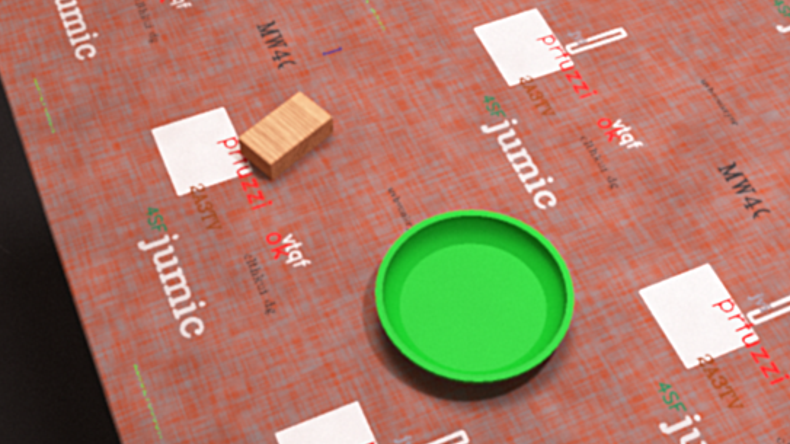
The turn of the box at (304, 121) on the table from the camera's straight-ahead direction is 44°.
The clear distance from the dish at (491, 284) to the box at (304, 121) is 12.0 cm.
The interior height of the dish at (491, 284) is 2.0 cm.
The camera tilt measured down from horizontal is 56°.
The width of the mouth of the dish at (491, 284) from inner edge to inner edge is 13.5 cm.
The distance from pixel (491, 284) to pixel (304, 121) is 20.2 cm.
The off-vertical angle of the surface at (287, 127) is 90°.
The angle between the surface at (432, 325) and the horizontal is 0°.
